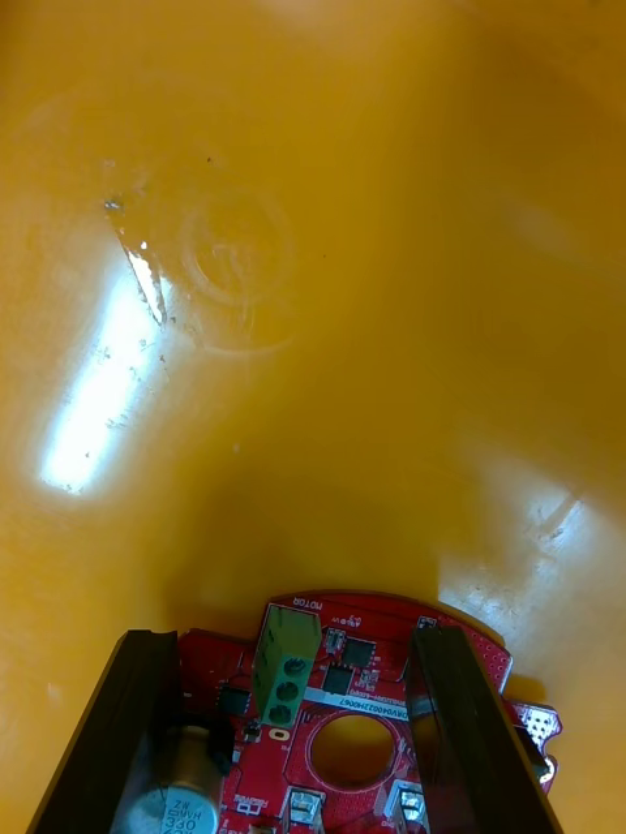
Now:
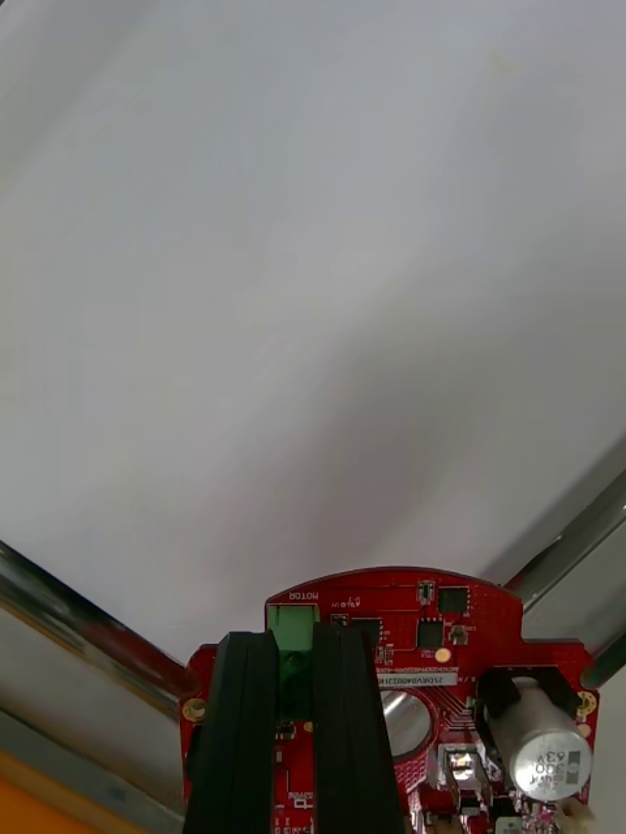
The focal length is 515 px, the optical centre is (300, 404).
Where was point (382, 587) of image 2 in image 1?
moved
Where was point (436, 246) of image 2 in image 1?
out of view
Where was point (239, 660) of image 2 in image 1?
on the gripper
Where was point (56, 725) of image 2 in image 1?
out of view
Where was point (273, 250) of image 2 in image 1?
out of view
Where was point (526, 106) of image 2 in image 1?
out of view
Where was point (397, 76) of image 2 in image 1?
out of view
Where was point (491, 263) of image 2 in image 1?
out of view
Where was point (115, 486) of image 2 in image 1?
out of view
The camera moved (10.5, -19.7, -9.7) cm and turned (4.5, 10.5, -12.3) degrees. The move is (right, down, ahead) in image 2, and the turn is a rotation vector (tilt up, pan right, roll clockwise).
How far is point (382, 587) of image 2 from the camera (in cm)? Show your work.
In image 1: it moved, so can't triangulate
Depth by eye ≈ 11.2 cm
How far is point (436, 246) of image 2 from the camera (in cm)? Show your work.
In image 1: out of view, so can't triangulate
Depth by eye ≈ 14.0 cm
